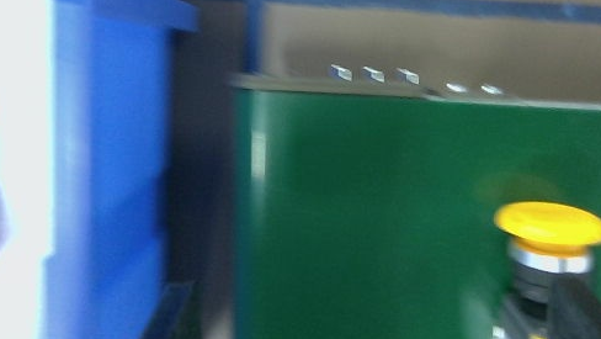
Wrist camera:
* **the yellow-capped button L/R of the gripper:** right
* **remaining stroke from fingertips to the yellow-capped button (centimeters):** 6.5
